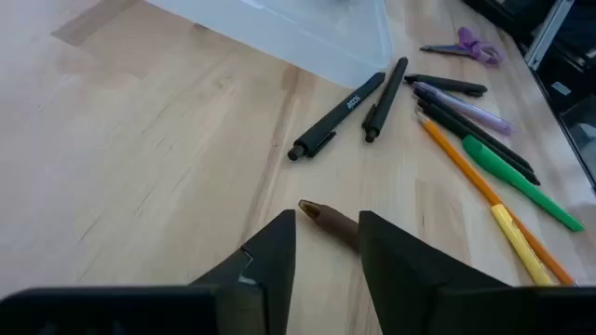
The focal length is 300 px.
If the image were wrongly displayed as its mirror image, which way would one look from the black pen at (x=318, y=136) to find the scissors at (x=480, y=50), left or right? Left.
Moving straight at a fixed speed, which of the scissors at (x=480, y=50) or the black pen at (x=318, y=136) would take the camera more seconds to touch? The scissors.
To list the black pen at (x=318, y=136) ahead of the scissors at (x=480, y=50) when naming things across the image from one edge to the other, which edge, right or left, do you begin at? Left.
